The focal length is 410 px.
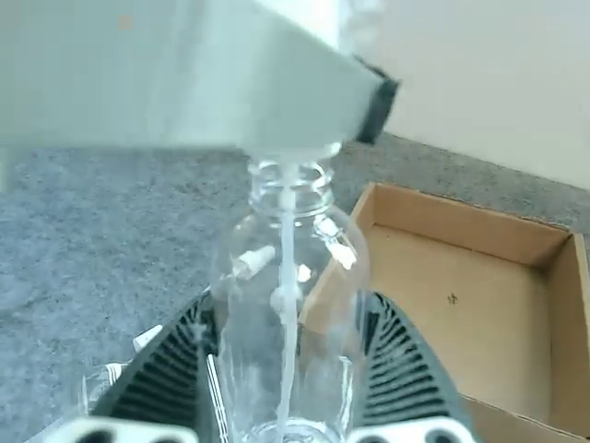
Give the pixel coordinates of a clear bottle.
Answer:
(287, 278)

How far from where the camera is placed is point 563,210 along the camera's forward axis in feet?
1.21

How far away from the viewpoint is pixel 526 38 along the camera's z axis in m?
0.37

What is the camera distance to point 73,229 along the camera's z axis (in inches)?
13.33

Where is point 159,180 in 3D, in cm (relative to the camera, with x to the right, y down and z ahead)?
(-13.9, -3.9, 39.5)

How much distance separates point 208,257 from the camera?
0.32 metres

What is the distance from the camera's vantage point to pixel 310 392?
0.11 m

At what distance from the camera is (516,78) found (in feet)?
1.27

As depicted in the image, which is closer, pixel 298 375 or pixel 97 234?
pixel 298 375

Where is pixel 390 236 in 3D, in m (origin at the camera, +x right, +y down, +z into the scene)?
(0.069, 0.012, 0.341)

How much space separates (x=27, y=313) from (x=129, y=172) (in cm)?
16.9

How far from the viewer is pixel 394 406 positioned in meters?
0.08

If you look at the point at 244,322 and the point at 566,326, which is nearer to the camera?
the point at 244,322

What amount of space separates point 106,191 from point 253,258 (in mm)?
327

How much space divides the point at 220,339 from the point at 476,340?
214 mm

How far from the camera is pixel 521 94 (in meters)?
0.39

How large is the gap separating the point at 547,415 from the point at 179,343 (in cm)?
22.7

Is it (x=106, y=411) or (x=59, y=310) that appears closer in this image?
(x=106, y=411)
